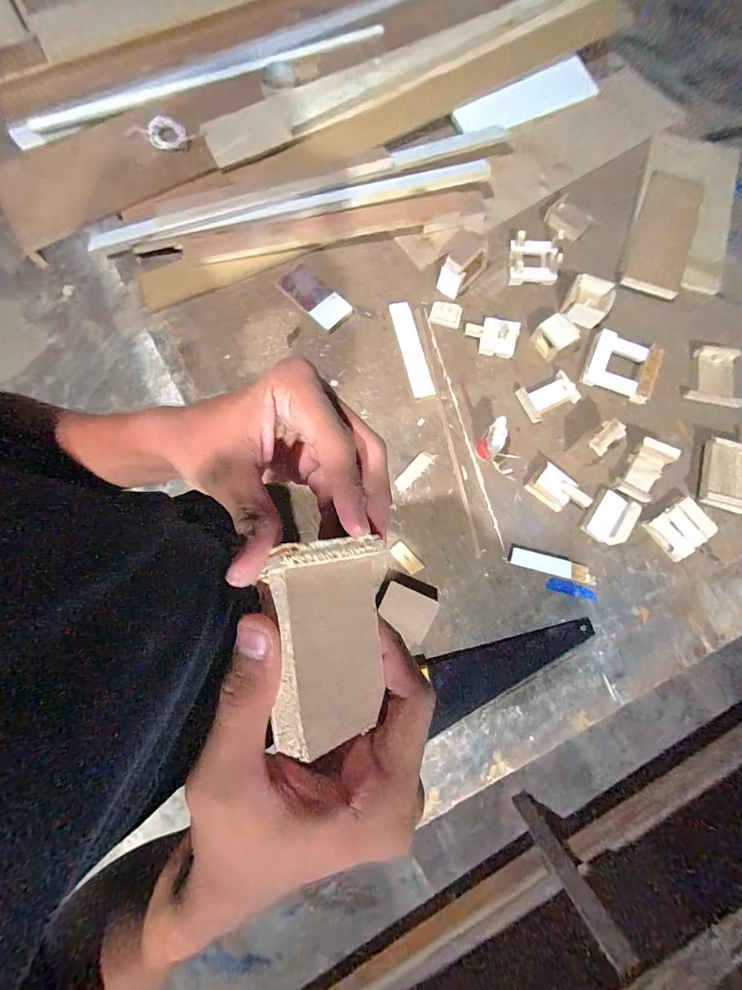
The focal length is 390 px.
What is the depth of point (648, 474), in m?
0.638
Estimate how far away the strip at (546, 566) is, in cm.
64.4
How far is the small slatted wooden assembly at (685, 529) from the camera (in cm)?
63.4
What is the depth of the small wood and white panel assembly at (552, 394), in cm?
70.2
